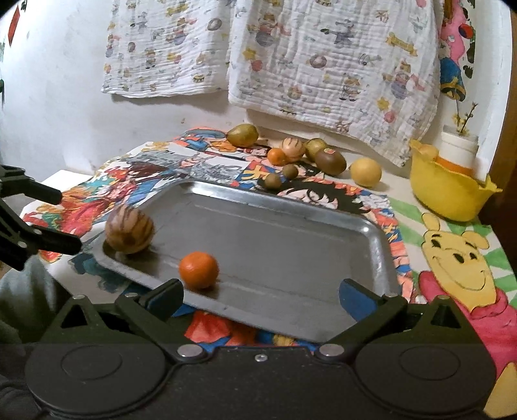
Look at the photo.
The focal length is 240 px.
Looking at this image, is the small orange located at (199, 270) placed to the right or the left of the lemon?
left
What horizontal direction, left or right, takes the small orange located at (199, 270) to the metal tray located at (381, 239) in this picture?
right
To reach the kiwi, does the striped round fruit located at (129, 231) need to go left or right, judging by the image?
right
which direction does the yellow bowl located at (446, 191) have to move sideways to be centered in the pic?
left
Is the kiwi down or up from the small orange located at (199, 270), going by the image?
up
